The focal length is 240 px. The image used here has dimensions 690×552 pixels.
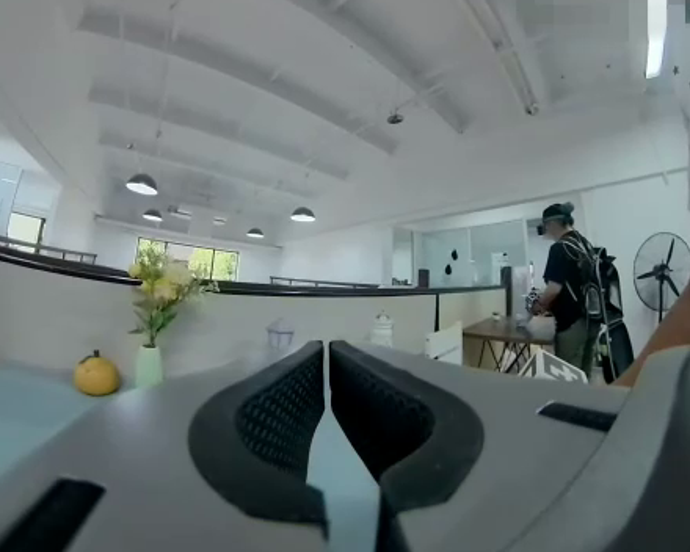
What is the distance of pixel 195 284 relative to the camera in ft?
1.490

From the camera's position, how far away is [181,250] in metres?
4.738

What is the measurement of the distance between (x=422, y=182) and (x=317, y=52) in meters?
2.686

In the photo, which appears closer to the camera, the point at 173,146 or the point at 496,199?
the point at 496,199

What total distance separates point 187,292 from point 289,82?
3411mm

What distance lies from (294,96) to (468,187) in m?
2.938

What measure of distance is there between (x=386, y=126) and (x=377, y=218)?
5.769 feet

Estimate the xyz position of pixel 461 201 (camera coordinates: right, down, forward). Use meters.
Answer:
(1.822, -1.083, 3.369)

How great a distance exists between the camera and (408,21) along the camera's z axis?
5.035 ft

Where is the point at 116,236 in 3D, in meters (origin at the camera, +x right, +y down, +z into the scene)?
(-4.993, -0.637, 3.844)

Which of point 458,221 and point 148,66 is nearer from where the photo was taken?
point 148,66

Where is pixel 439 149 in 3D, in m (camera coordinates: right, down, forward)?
(1.684, -2.096, 3.580)

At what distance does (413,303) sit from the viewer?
118.0 centimetres

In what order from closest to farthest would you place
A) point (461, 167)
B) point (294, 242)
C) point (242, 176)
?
point (461, 167)
point (242, 176)
point (294, 242)

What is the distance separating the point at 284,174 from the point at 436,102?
136.94 inches

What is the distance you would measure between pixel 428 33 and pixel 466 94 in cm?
118.3

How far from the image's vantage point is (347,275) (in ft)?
16.639

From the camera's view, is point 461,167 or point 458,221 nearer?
point 461,167

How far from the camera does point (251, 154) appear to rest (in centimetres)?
402.6

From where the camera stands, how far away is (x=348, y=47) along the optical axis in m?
1.919

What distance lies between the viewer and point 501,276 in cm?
304.9

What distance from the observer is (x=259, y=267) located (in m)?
5.973

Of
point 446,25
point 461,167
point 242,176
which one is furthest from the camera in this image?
point 242,176
